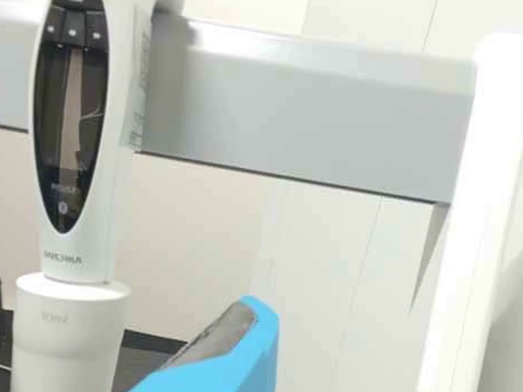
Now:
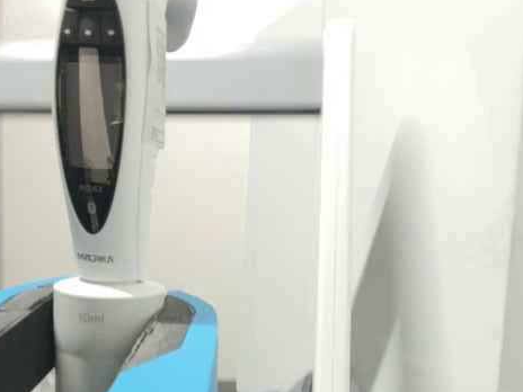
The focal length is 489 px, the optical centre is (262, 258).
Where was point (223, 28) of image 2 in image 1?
out of view
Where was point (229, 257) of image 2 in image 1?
[239, 198]
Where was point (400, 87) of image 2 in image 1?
out of view
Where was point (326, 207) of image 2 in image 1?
out of view
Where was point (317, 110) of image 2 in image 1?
[442, 206]
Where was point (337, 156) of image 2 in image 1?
[468, 307]
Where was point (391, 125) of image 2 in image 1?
out of view
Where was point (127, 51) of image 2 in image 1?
moved
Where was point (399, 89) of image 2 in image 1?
out of view
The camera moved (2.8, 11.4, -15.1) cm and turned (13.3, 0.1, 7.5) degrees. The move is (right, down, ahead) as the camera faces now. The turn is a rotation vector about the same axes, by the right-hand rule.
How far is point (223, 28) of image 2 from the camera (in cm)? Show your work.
In image 1: out of view, so can't triangulate
Estimated depth ~ 109.8 cm
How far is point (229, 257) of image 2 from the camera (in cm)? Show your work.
In image 1: (239, 198)
Lens distortion: small
With the camera's turn undone = (239, 198) rotated by (-13.3, -0.1, -7.5) degrees = (238, 315)
Shift in y = 315 - 257 = 58 px
Pixels from centre = 315 - 258 = 57 px
Depth = (focal length * move down - pixels from centre * move ahead) / shift = (489 * 11.4 - 57 * (-15.1)) / 58 = (5574.6 - (-860.7)) / 58 = 6435.3 / 58 = 111.0 cm
